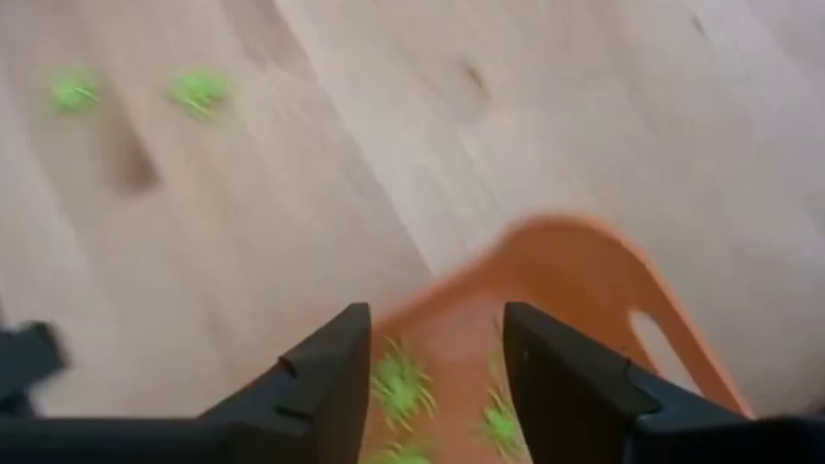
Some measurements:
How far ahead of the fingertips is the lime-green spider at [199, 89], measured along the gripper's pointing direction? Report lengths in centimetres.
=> Around 18.0 cm to go.
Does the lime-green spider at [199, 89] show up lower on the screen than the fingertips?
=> Nope.
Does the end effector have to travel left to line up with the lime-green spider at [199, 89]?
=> Yep.
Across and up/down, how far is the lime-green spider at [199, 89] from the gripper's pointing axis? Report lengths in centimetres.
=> It's 11.2 cm to the left and 4.0 cm up in the gripper's frame.
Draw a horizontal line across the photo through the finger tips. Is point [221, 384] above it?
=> Nope.
